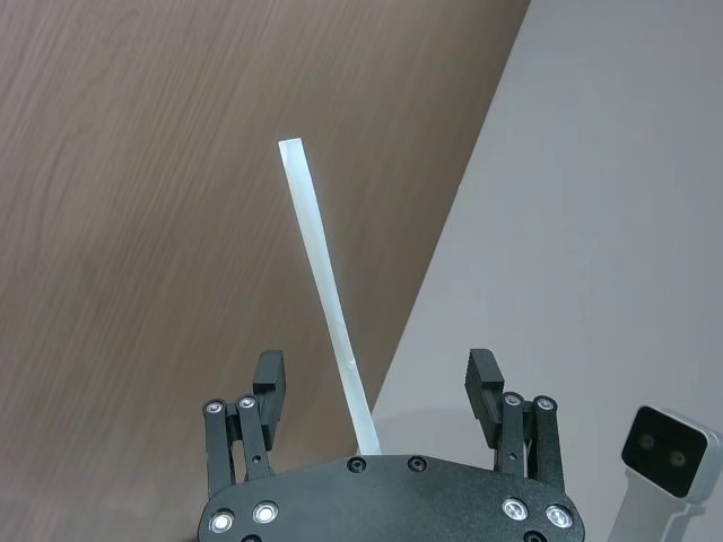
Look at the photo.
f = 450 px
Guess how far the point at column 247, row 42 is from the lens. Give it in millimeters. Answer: 366 mm
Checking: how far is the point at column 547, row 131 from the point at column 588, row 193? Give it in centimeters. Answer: 13.8 cm
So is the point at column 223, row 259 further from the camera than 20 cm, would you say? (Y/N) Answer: Y
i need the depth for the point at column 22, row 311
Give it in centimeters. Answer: 28.8 cm
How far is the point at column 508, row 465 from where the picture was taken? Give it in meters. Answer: 0.140 m
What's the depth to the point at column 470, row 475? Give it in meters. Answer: 0.131 m
